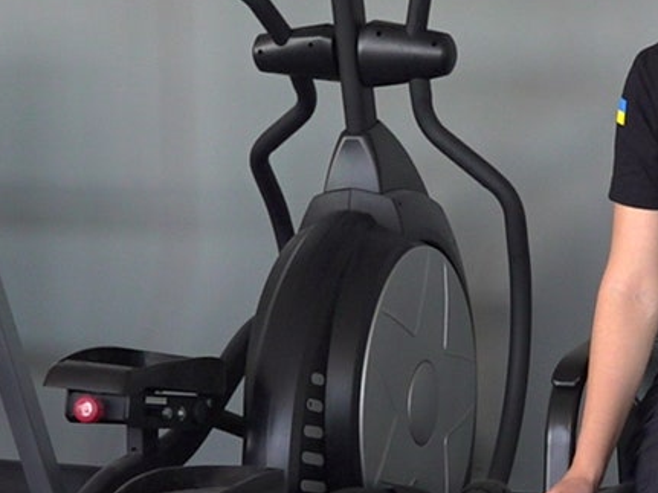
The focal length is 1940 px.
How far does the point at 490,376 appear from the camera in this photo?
401cm

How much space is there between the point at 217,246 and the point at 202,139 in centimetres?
23

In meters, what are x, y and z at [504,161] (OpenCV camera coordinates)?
(0.36, -0.18, 3.97)

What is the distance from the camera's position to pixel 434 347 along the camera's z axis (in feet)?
11.5

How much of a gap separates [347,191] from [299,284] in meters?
0.26

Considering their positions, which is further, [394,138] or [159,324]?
[159,324]

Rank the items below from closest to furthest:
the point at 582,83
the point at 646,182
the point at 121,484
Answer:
1. the point at 646,182
2. the point at 121,484
3. the point at 582,83

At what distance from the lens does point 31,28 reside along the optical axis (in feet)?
14.1

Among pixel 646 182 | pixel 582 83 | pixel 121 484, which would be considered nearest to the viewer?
pixel 646 182

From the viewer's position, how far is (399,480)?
11.0 ft

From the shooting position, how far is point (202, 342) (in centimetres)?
422

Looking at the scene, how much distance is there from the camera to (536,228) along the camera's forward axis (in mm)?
3953

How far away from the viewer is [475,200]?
4019 mm

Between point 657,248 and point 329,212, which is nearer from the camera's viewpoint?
point 657,248

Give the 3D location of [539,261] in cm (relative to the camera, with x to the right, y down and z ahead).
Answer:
(43, 3, 395)

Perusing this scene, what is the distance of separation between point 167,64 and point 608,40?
963 mm

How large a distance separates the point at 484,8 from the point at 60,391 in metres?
1.33

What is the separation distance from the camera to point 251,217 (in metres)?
4.14

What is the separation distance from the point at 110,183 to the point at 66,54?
0.99ft

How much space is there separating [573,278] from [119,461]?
118 cm

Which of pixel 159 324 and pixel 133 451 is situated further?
pixel 159 324

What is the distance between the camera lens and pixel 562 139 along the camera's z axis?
3.91 m

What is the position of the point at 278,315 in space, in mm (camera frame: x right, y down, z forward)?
(-83, 114, 3224)
